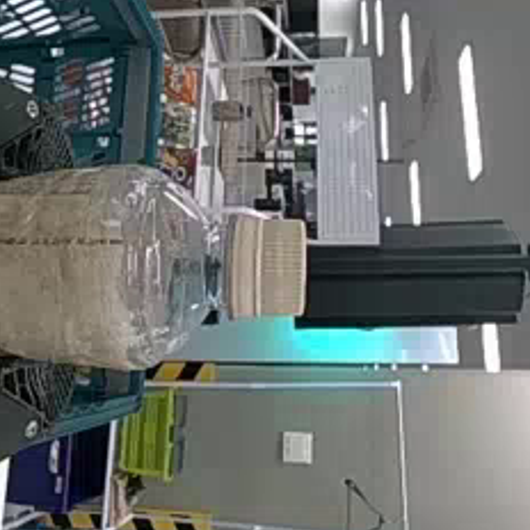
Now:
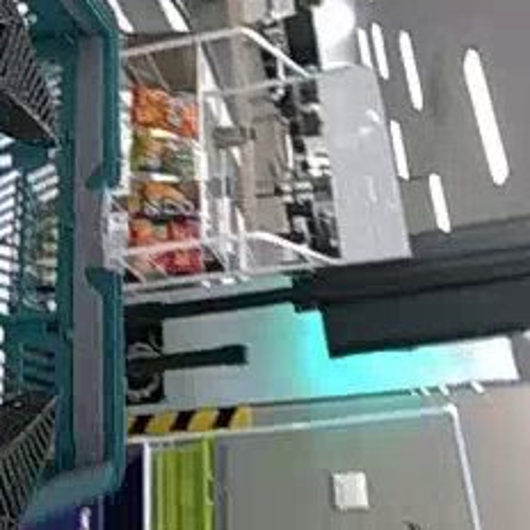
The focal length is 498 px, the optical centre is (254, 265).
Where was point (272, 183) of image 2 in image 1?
[256, 148]
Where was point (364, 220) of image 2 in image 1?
[342, 205]
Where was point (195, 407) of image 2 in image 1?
[163, 359]
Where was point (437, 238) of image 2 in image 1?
[406, 231]
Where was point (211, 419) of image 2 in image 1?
[177, 371]
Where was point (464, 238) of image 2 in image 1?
[431, 234]
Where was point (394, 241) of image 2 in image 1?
[366, 228]
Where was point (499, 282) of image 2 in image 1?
[453, 277]
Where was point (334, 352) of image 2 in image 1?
[300, 323]
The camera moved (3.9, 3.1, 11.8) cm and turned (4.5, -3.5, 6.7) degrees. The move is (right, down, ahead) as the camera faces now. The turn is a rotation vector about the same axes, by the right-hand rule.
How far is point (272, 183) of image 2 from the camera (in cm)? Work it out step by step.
Match in image 1: (256, 148)
Lens distortion: small
With the camera's turn undone = (256, 148) rotated by (-4.5, 3.5, -6.7) degrees = (275, 187)
Parallax in y = 187 - 183 = 4 px, too small to triangulate
Depth by eye ~ 848.4 cm
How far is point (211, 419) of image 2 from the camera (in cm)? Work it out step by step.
Match in image 1: (177, 371)
Lens distortion: small
With the camera's turn undone = (177, 371) rotated by (-4.5, 3.5, -6.7) degrees = (222, 418)
Parallax in x = 222 - 211 = 11 px
Pixels from centre = 222 - 254 = -32 px
Depth = (focal length * move right - pixels from centre * move ahead) / parallax = (498 * 3.9 - (-32) * 11.8) / 11 = (1942.2 - (-377.6)) / 11 = 2319.8 / 11 = 210.9 cm
